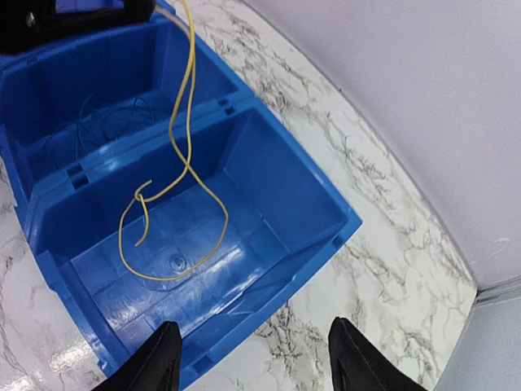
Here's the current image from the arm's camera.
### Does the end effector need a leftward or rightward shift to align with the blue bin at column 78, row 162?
left

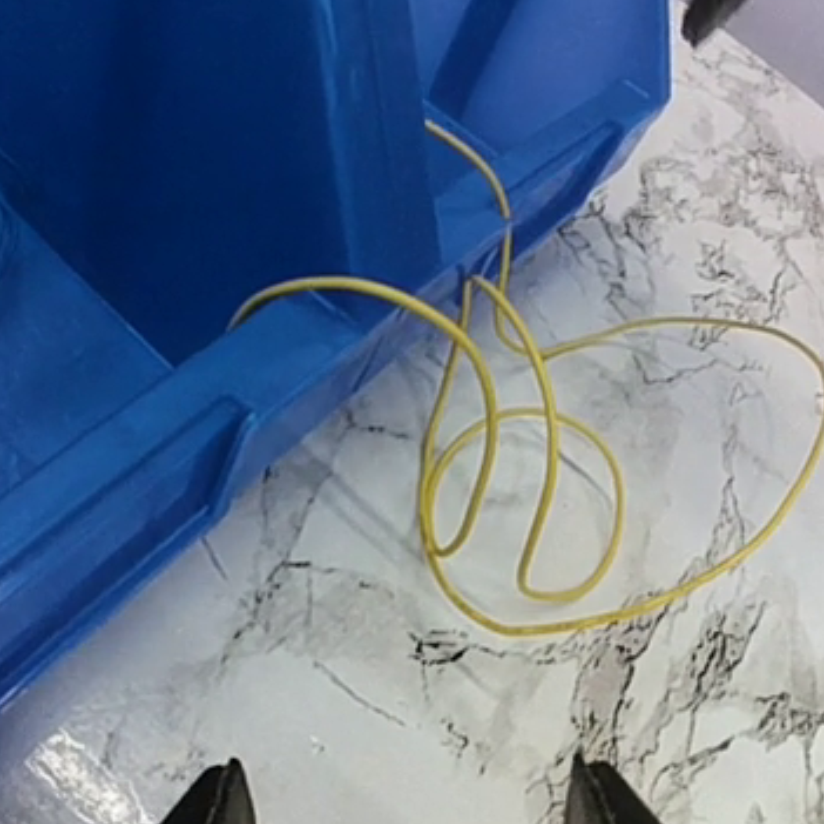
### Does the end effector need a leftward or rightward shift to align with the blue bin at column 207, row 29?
left

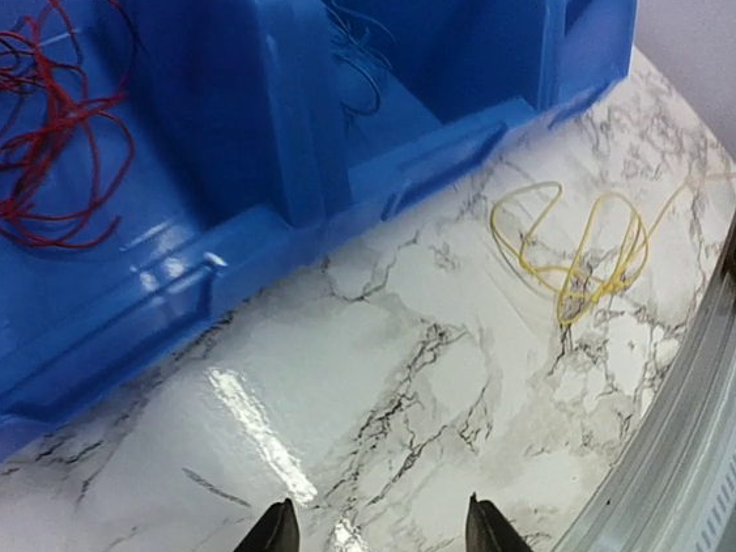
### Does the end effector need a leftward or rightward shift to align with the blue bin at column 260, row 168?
left

